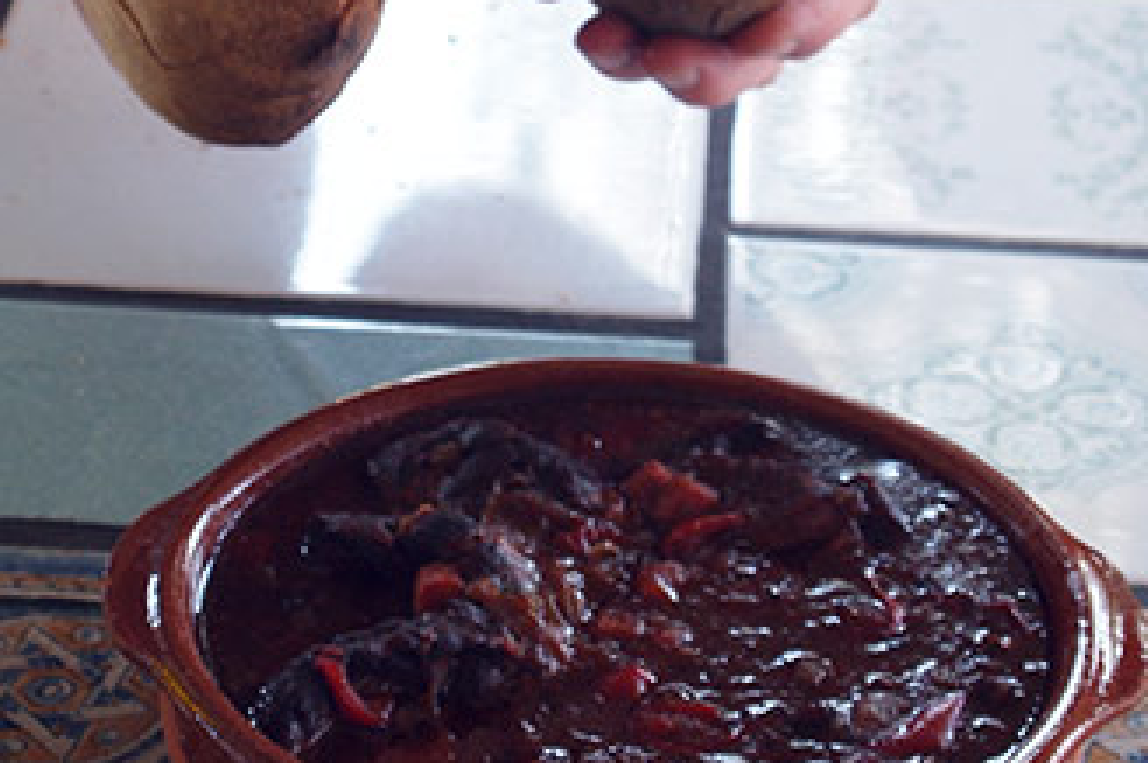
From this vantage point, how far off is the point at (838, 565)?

I'd estimate 928 millimeters.

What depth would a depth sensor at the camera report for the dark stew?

Estimated at 907 millimeters.

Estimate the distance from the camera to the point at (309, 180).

Roughly 1178 millimeters from the viewpoint.

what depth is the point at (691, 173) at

The camera is 1187 millimeters from the point at (691, 173).

